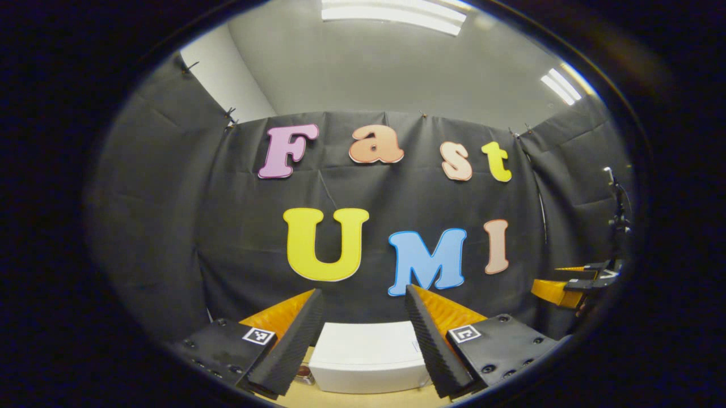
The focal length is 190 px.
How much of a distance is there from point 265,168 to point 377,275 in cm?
76.4

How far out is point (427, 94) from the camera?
1785 millimetres

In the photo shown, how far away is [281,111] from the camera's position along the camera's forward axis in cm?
221.6

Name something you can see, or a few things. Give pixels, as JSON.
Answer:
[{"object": "white microwave", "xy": [366, 357]}]

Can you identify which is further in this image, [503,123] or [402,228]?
[503,123]

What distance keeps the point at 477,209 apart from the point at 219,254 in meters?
1.23

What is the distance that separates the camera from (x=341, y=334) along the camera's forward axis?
46.9cm

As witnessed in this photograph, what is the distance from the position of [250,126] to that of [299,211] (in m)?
0.74

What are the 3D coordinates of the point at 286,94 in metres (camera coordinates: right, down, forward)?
(-1.085, -1.784, 1.911)

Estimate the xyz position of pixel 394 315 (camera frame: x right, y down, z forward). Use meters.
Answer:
(0.129, 0.515, 0.624)

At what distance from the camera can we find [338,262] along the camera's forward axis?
26.10 inches

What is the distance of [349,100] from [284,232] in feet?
7.27

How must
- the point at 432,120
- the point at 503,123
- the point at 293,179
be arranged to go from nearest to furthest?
the point at 293,179, the point at 432,120, the point at 503,123

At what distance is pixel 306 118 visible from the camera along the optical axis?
35.57 inches

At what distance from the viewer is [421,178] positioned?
0.80 m

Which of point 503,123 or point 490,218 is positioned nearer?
point 490,218

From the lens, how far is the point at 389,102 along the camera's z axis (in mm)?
2029

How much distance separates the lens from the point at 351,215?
2.390 feet
